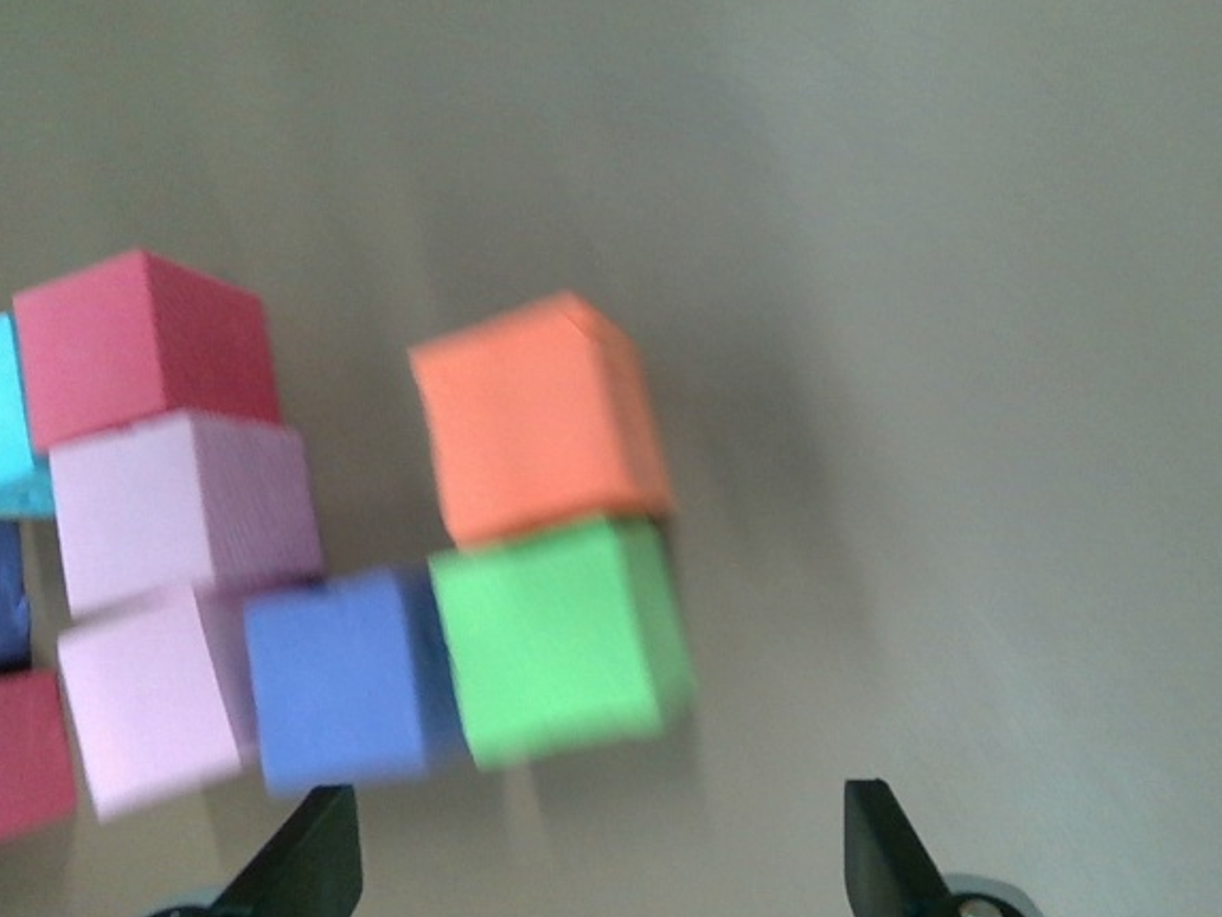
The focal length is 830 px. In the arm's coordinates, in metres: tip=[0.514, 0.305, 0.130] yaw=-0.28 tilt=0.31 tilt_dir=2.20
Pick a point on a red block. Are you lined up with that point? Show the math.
Red block: pixel (20, 751)
Where the gripper would land: (715, 686)
Offset right in the image ≈ -0.285 m
Offset up in the image ≈ -0.031 m
Image right, in the arm's axes = (cos(yaw), sin(yaw)) = (cos(-0.28), sin(-0.28)) = (0.961, -0.276)
Image up, in the arm's axes = (-sin(yaw), cos(yaw)) = (0.276, 0.961)
Move = offset right × image right + offset up × image up = -0.285 × (0.961, -0.276) + (-0.031) × (0.276, 0.961) = (-0.282, 0.049) m
Target = tip + move = (0.514, 0.305) + (-0.282, 0.049) = (0.232, 0.354) m
Distance to move = √((-0.282)² + 0.049²) = 0.286 m
Lined up (within 0.02 m)? 0.286 ≥ 0.02, so no
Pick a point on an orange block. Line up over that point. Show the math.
Orange block: pixel (536, 393)
Where the gripper would land: (715, 686)
Offset right in the image ≈ -0.041 m
Offset up in the image ≈ 0.095 m
Image right, in the arm's axes = (cos(yaw), sin(yaw)) = (cos(-0.28), sin(-0.28)) = (0.961, -0.276)
Image up, in the arm's axes = (-sin(yaw), cos(yaw)) = (0.276, 0.961)
Move = offset right × image right + offset up × image up = -0.041 × (0.961, -0.276) + 0.095 × (0.276, 0.961) = (-0.013, 0.103) m
Target = tip + move = (0.514, 0.305) + (-0.013, 0.103) = (0.501, 0.408) m
Distance to move = √((-0.013)² + 0.103²) = 0.104 m
Lined up already (within 0.02 m)? 0.104 ≥ 0.02, so no
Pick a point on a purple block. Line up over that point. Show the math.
Purple block: pixel (156, 672)
Where the gripper would land: (715, 686)
Offset right in the image ≈ -0.172 m
Offset up in the image ≈ 0.011 m
Image right, in the arm's axes = (cos(yaw), sin(yaw)) = (cos(-0.28), sin(-0.28)) = (0.961, -0.276)
Image up, in the arm's axes = (-sin(yaw), cos(yaw)) = (0.276, 0.961)
Move = offset right × image right + offset up × image up = -0.172 × (0.961, -0.276) + 0.011 × (0.276, 0.961) = (-0.162, 0.058) m
Target = tip + move = (0.514, 0.305) + (-0.162, 0.058) = (0.352, 0.363) m
Distance to move = √((-0.162)² + 0.058²) = 0.172 m
Lined up already (within 0.02 m)? 0.172 ≥ 0.02, so no
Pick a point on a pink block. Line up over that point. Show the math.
Pink block: pixel (180, 500)
Where the gripper would land: (715, 686)
Offset right in the image ≈ -0.167 m
Offset up in the image ≈ 0.067 m
Image right, in the arm's axes = (cos(yaw), sin(yaw)) = (cos(-0.28), sin(-0.28)) = (0.961, -0.276)
Image up, in the arm's axes = (-sin(yaw), cos(yaw)) = (0.276, 0.961)
Move = offset right × image right + offset up × image up = -0.167 × (0.961, -0.276) + 0.067 × (0.276, 0.961) = (-0.142, 0.110) m
Target = tip + move = (0.514, 0.305) + (-0.142, 0.110) = (0.372, 0.415) m
Distance to move = √((-0.142)² + 0.110²) = 0.180 m
Lined up already (within 0.02 m)? 0.180 ≥ 0.02, so no
